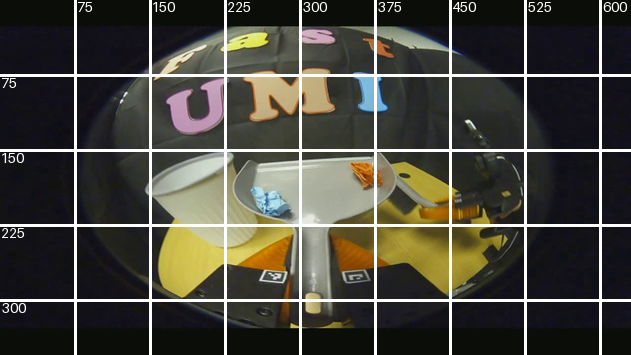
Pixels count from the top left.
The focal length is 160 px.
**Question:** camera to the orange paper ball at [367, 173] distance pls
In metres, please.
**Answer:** 0.18

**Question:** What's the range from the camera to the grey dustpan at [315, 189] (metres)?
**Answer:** 0.19

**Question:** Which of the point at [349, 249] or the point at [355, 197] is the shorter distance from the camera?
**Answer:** point at [349, 249]

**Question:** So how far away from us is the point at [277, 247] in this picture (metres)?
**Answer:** 0.10

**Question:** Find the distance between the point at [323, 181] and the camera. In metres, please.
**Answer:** 0.19

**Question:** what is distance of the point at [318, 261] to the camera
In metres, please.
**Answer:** 0.10

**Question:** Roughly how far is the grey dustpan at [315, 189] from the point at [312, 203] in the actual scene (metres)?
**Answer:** 0.02

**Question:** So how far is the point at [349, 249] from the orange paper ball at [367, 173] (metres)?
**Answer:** 0.11

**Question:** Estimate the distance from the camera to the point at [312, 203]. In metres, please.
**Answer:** 0.17

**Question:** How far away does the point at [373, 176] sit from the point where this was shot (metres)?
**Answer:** 0.18

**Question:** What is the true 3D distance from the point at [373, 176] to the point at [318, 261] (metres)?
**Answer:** 0.12

